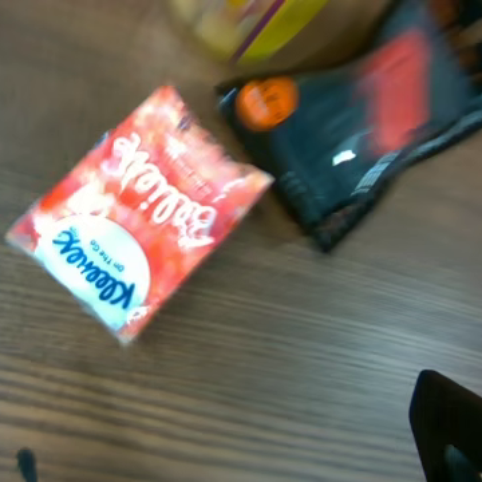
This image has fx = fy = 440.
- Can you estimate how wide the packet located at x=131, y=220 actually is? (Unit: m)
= 0.066
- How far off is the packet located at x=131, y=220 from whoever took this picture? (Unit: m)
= 0.131
